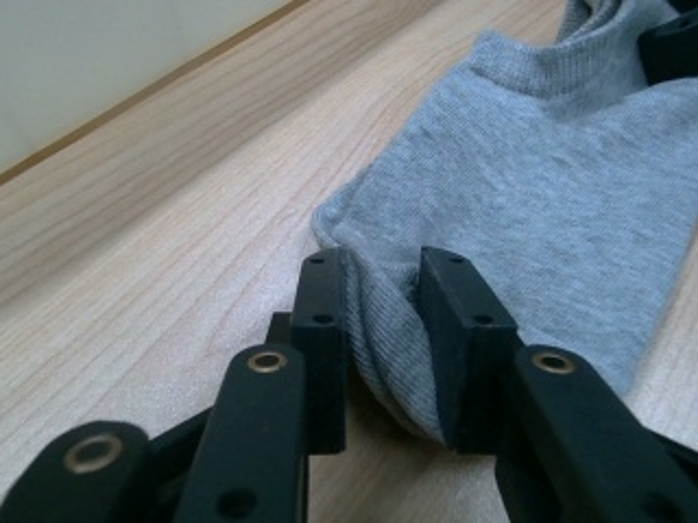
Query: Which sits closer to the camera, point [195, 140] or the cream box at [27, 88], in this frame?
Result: cream box at [27, 88]
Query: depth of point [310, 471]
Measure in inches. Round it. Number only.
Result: 4
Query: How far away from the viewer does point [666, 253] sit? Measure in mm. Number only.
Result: 111
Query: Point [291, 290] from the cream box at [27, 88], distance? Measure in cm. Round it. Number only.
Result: 9
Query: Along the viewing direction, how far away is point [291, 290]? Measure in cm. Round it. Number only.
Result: 12
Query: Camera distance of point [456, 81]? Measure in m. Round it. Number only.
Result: 0.13
